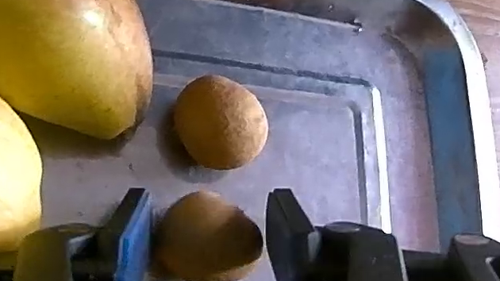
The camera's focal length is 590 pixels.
If a sideways scanning beam hits the mango after the small brown fruit near column 220, row 121, is it travelling toward the left or right?
Options: left | right
-> left
Would the left-right distance between the small brown fruit near column 220, row 121 and the mango start shrinking if the small brown fruit near column 220, row 121 rolled toward the right of the picture?
Options: no | yes
-> no
If the image were displayed upside down on a monitor, which of the mango or the small brown fruit near column 220, row 121 would a viewer see further down the screen?
Options: the small brown fruit | the mango
-> the mango
